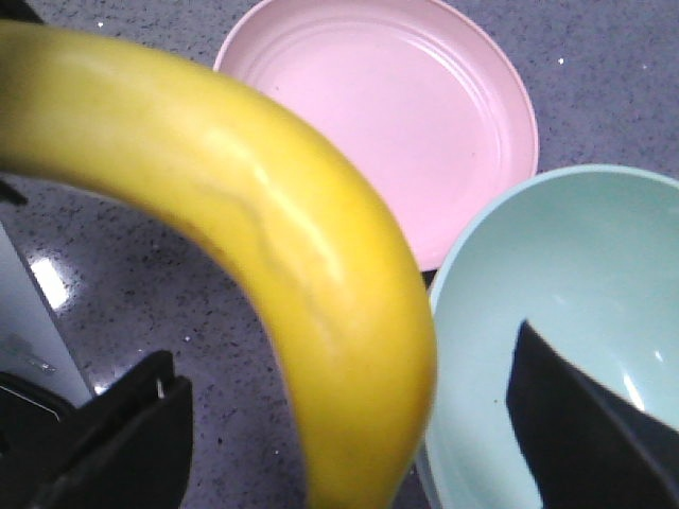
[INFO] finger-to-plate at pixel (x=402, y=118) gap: 0.248 m
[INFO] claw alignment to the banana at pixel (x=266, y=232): Left: 0.017 m, then up: 0.036 m
